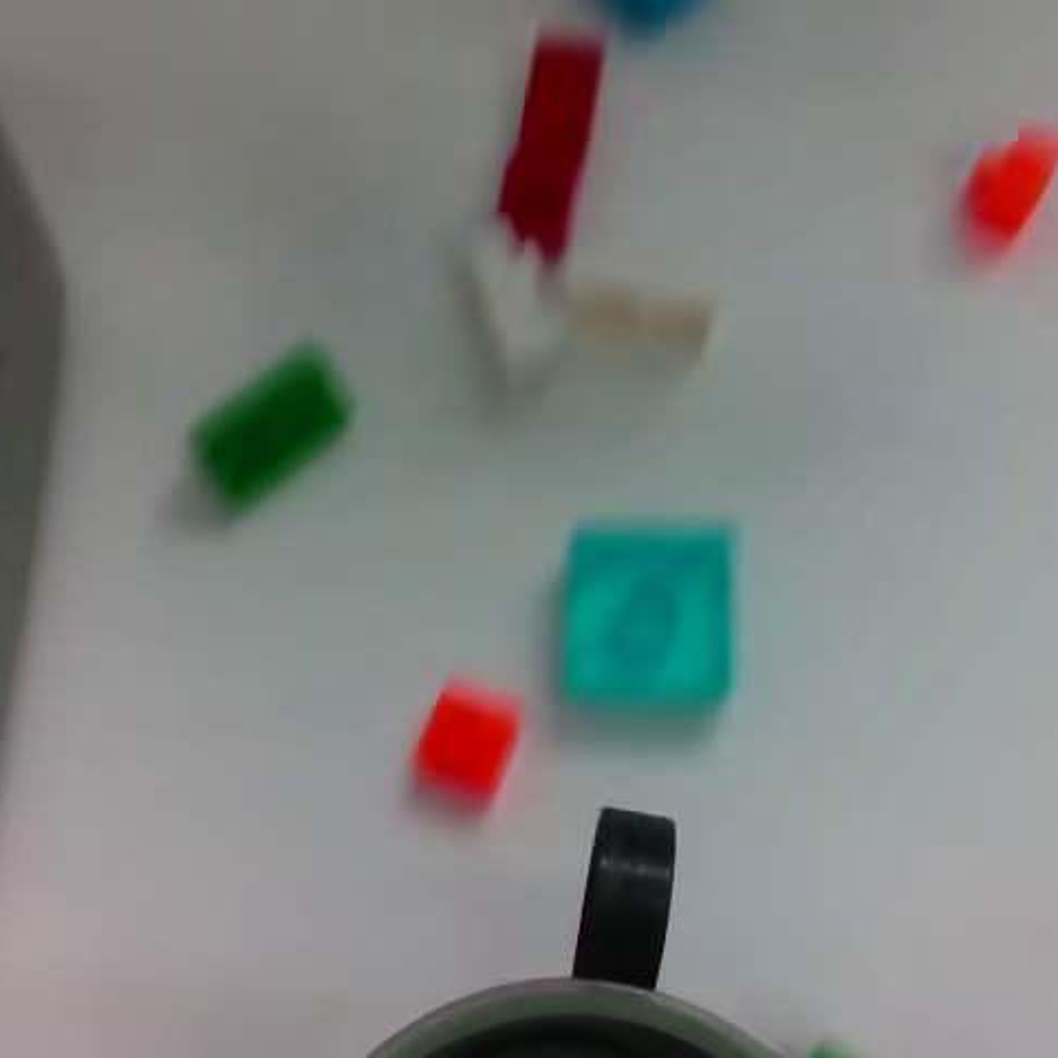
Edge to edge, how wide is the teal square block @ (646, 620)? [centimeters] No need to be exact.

about 3 cm

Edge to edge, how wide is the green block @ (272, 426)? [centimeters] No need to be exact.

about 2 cm

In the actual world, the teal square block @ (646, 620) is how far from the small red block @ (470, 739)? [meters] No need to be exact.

about 0.04 m

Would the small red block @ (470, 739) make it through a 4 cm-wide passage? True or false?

true

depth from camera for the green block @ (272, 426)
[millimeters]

about 288 mm

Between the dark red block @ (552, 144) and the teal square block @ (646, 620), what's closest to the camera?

the teal square block

